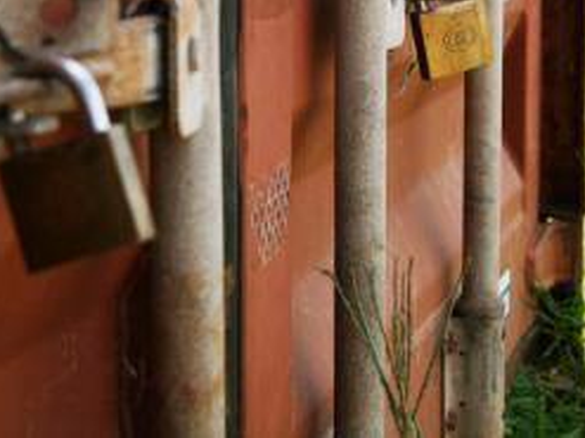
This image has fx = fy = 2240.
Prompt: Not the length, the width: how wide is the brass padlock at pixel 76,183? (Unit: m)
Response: Around 0.051 metres.

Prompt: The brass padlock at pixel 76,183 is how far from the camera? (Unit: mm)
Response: Around 804 millimetres.

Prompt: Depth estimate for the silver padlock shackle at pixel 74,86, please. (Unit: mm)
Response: Around 792 millimetres.

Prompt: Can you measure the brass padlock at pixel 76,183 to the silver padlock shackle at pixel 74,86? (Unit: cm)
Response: Around 3.7 centimetres.

